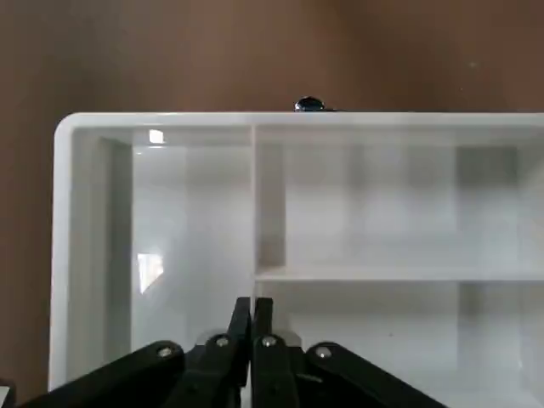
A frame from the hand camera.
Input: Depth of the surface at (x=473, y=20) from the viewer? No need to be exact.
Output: The surface at (x=473, y=20) sits 30 cm from the camera.
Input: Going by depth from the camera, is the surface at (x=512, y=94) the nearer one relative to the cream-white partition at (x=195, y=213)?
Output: No
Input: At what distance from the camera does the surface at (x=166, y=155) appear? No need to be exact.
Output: In camera coordinates, the surface at (x=166, y=155) has a depth of 17 cm.
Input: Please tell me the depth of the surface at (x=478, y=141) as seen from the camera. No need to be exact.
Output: The depth of the surface at (x=478, y=141) is 17 cm.
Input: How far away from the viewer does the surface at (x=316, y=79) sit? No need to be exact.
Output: The range from the camera to the surface at (x=316, y=79) is 29 cm.
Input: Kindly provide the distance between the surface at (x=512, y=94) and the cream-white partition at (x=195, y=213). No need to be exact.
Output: As the crow flies, the surface at (x=512, y=94) to the cream-white partition at (x=195, y=213) is 31 cm.
